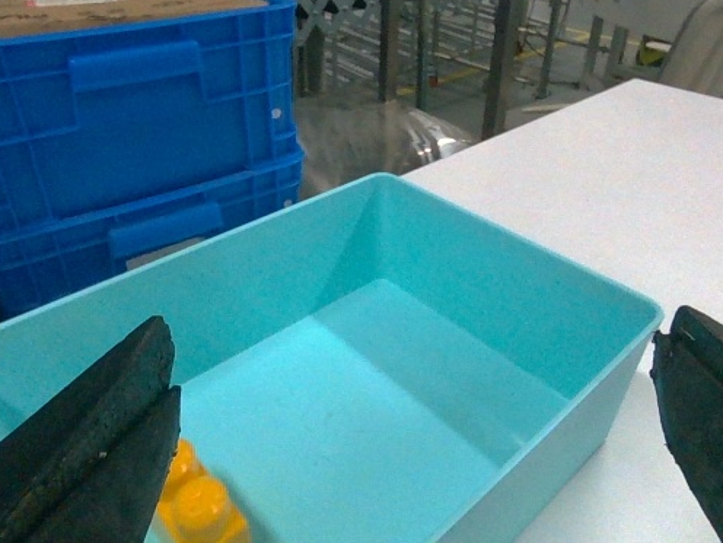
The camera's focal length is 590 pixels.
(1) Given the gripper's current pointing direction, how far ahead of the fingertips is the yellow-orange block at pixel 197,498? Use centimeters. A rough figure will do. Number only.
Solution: 9
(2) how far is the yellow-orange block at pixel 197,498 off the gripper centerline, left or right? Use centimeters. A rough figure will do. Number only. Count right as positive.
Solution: -9
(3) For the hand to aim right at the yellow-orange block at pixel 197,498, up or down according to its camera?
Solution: down
